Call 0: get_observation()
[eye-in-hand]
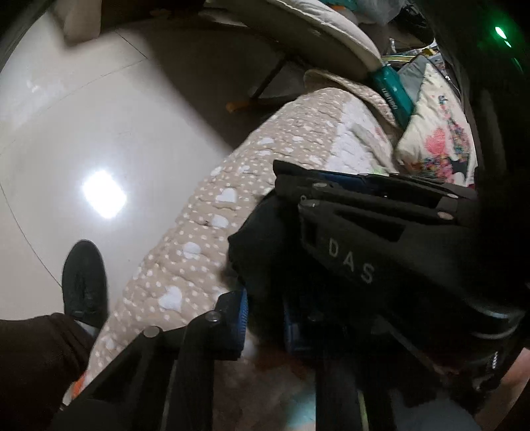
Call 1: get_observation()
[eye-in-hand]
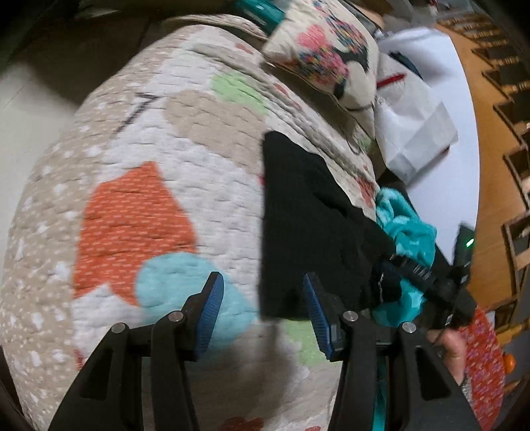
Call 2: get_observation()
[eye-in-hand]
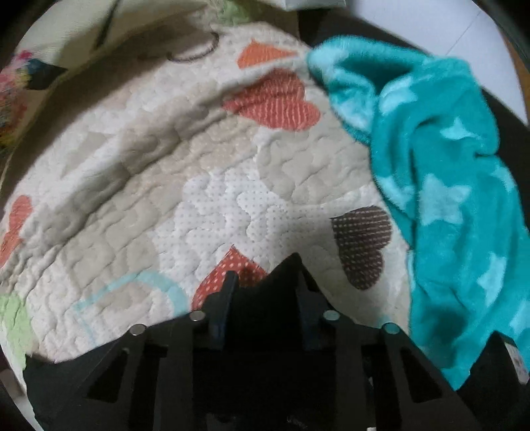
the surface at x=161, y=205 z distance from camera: 139mm.
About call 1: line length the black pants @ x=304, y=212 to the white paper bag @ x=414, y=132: 588mm.
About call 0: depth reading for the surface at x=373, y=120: 366mm.
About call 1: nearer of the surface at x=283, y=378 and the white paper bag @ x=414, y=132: The surface at x=283, y=378.
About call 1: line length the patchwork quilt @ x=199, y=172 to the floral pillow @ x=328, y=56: 379mm.
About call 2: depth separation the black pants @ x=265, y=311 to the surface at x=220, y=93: 57mm.
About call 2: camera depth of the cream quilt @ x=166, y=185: 143mm.
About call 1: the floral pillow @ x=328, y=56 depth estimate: 298mm.
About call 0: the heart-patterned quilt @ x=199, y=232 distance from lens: 145mm.
